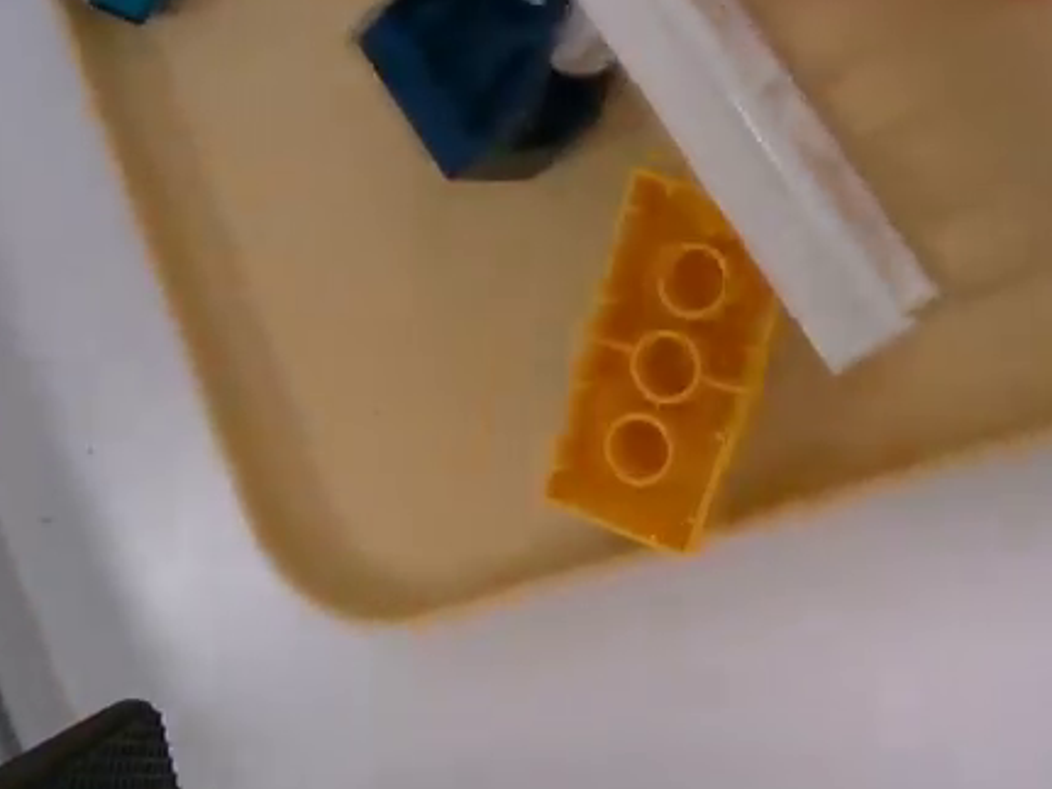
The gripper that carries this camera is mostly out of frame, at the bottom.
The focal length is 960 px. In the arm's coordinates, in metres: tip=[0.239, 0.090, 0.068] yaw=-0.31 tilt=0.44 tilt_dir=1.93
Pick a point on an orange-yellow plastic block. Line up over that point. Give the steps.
Orange-yellow plastic block: at (667, 357)
Spot straight below the gripper: (767, 527)
Gap right in the image ≈ -0.017 m
Gap up in the image ≈ 0.033 m
Image right, in the arm's axes = (cos(yaw), sin(yaw)) = (cos(-0.31), sin(-0.31)) = (0.952, -0.305)
Image up, in the arm's axes = (-sin(yaw), cos(yaw)) = (0.305, 0.952)
Move = gap right × image right + gap up × image up = -0.017 × (0.952, -0.305) + 0.033 × (0.305, 0.952) = (-0.006, 0.037) m
Target = tip + move = (0.239, 0.090) + (-0.006, 0.037) = (0.233, 0.127) m
Distance to move = √((-0.006)² + 0.037²) = 0.037 m
Lined up already (within 0.02 m)? 0.037 ≥ 0.02, so no
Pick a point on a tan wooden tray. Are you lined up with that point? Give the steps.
Tan wooden tray: at (289, 519)
Spot straight below the gripper: (767, 527)
Gap right in the image ≈ -0.112 m
Gap up in the image ≈ -0.005 m
Image right, in the arm's axes = (cos(yaw), sin(yaw)) = (cos(-0.31), sin(-0.31)) = (0.952, -0.305)
Image up, in the arm's axes = (-sin(yaw), cos(yaw)) = (0.305, 0.952)
Move = gap right × image right + gap up × image up = -0.112 × (0.952, -0.305) + (-0.005) × (0.305, 0.952) = (-0.108, 0.029) m
Target = tip + move = (0.239, 0.090) + (-0.108, 0.029) = (0.131, 0.119) m
Distance to move = √((-0.108)² + 0.029²) = 0.112 m
Lined up (within 0.02 m)? 0.112 ≥ 0.02, so no
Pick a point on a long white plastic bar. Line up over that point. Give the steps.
Long white plastic bar: at (728, 106)
Spot straight below the gripper: (767, 527)
Gap right in the image ≈ -0.002 m
Gap up in the image ≈ 0.074 m
Image right, in the arm's axes = (cos(yaw), sin(yaw)) = (cos(-0.31), sin(-0.31)) = (0.952, -0.305)
Image up, in the arm's axes = (-sin(yaw), cos(yaw)) = (0.305, 0.952)
Move = gap right × image right + gap up × image up = -0.002 × (0.952, -0.305) + 0.074 × (0.305, 0.952) = (0.021, 0.071) m
Target = tip + move = (0.239, 0.090) + (0.021, 0.071) = (0.260, 0.161) m
Distance to move = √(0.021² + 0.071²) = 0.074 m
Lined up already (within 0.02 m)? 0.074 ≥ 0.02, so no
